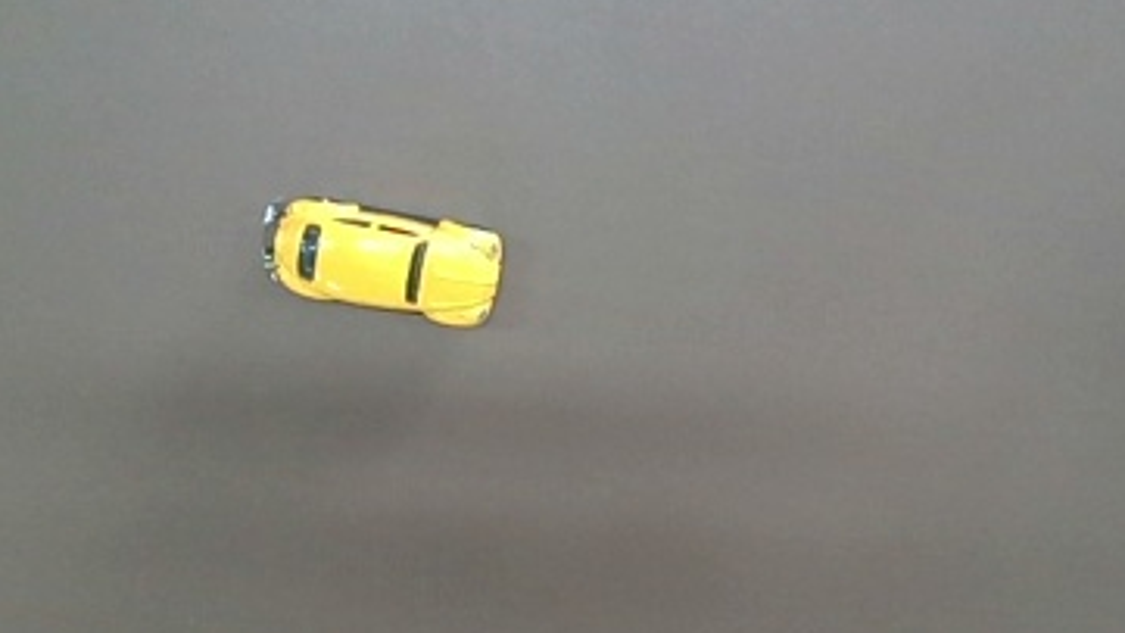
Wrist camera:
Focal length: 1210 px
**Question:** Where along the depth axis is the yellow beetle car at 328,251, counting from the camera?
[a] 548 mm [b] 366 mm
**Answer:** a

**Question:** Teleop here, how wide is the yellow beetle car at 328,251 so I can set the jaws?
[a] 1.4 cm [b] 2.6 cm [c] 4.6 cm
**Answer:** c

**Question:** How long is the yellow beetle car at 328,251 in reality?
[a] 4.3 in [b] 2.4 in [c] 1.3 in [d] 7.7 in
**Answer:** a

